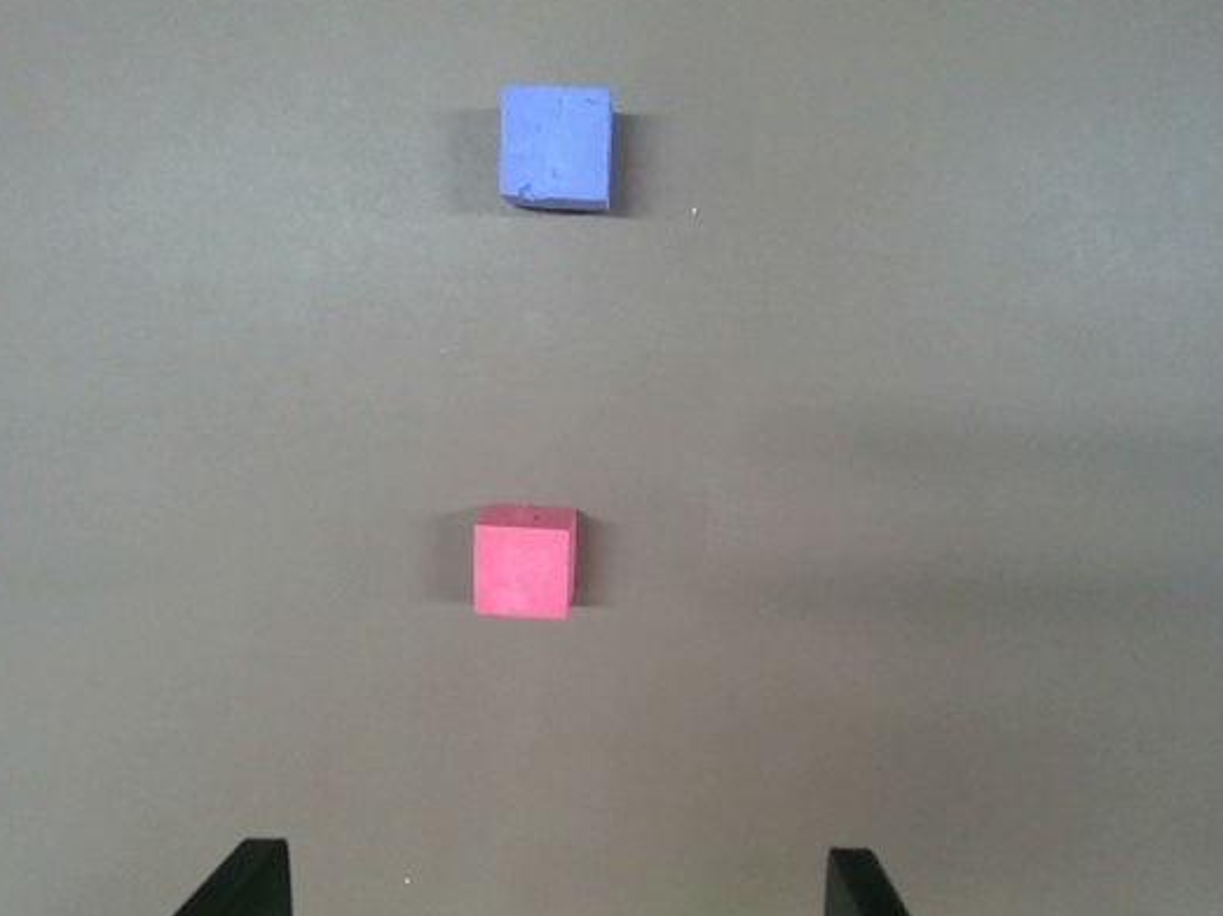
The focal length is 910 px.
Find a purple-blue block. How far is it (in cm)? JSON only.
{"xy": [554, 125], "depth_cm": 50.5}
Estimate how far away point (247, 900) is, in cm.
13.3
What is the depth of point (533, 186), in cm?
51.4
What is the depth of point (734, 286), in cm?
58.2
